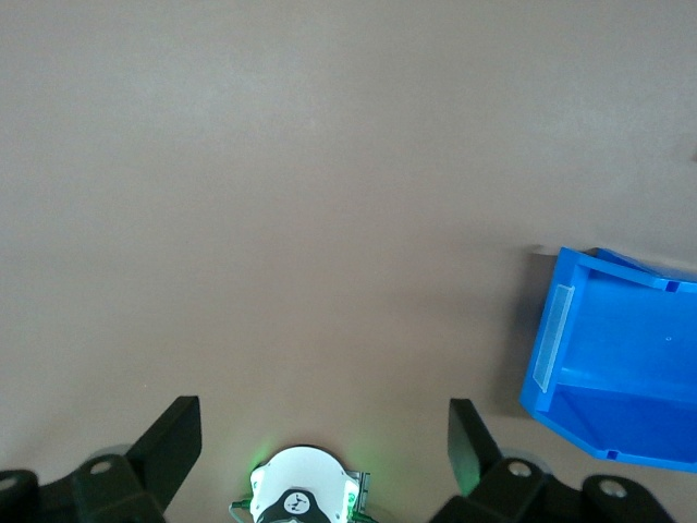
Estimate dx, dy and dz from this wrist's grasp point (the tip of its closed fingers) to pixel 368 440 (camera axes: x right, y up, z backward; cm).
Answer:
(3.8, -22.8, -53.5)

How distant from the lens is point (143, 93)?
1.908 ft

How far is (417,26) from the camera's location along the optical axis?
534 millimetres

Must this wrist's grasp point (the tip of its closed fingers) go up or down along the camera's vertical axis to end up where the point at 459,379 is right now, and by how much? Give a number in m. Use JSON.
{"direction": "down", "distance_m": 0.115}

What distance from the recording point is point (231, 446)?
72.2 cm

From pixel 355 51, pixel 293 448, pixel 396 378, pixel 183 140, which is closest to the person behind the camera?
pixel 355 51

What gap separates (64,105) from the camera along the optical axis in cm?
59.4

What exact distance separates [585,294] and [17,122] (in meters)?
0.855

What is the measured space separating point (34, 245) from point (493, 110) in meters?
0.712

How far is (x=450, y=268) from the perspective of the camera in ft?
2.015

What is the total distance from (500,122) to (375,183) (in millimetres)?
184

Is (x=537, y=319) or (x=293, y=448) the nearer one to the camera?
(x=537, y=319)

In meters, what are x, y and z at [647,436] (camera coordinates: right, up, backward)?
(0.391, -0.225, -0.553)

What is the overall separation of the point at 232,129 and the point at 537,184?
0.427 m

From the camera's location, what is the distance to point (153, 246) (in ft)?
2.096

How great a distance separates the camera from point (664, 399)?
2.087 ft

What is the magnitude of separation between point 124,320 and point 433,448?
54.5 cm

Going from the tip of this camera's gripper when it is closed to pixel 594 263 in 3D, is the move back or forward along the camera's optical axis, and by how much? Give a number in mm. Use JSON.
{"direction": "forward", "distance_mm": 349}

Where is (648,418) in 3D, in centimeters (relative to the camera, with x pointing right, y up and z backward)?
(41.9, -21.6, -59.0)

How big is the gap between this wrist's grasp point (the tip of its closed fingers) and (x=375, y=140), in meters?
0.476

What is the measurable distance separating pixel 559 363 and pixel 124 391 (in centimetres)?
68.3

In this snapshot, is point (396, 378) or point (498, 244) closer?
point (498, 244)

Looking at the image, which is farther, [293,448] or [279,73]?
[293,448]

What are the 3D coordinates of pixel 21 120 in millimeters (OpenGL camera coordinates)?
(-477, 210, -604)

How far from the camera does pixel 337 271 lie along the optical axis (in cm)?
62.8

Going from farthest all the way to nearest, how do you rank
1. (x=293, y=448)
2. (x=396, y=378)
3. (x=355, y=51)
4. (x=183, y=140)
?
(x=293, y=448), (x=396, y=378), (x=183, y=140), (x=355, y=51)

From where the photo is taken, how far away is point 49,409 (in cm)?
73.1
